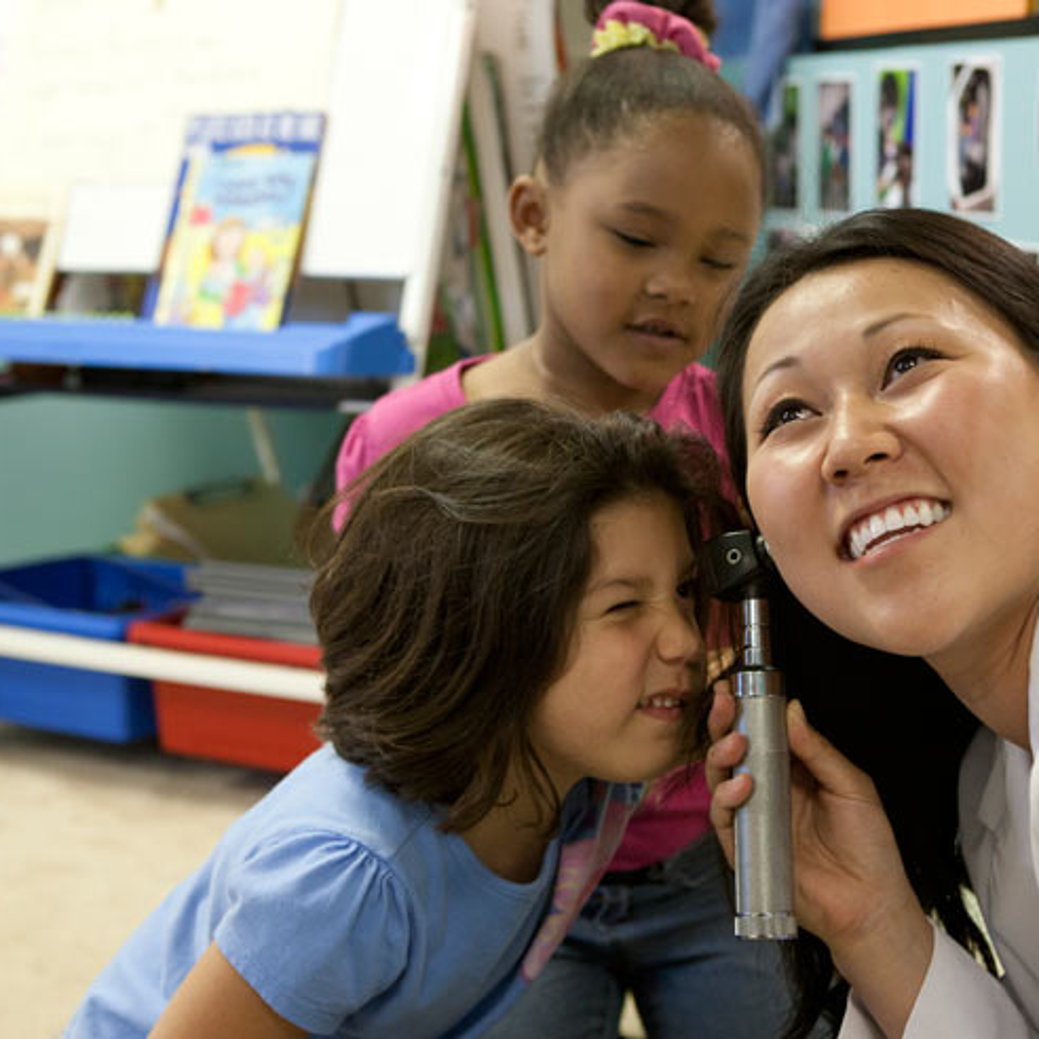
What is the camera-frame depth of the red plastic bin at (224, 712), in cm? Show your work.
Edges: (127, 635), (318, 671)
Actual size across the line of sight ≈ 28.5 cm
Size in pixels = √((318 − 127)² + (671 − 635)²) = 194 px
Focal length ≈ 1560 px
Distance from the camera = focal length × actual size ÷ size in pixels = 1560 × 28.5 ÷ 194 = 229.2 cm
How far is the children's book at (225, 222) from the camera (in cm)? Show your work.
Edges: (260, 111), (214, 328)
Actual size across the line of sight ≈ 31.2 cm
Size in pixels = √((260 − 214)² + (328 − 111)²) = 222 px
Distance from the camera = focal length × actual size ÷ size in pixels = 1560 × 31.2 ÷ 222 = 219.2 cm
